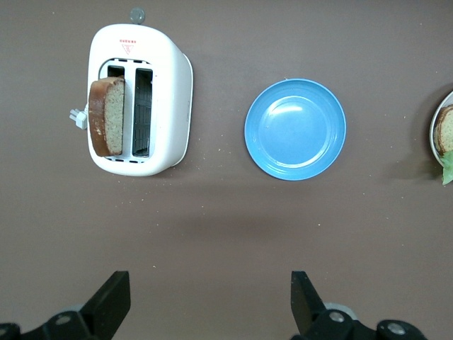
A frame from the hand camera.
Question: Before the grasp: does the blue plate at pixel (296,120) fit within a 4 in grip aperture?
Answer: No

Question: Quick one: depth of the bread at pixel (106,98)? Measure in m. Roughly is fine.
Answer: 0.34 m

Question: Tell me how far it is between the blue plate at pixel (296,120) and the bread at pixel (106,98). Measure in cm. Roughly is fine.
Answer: 36 cm

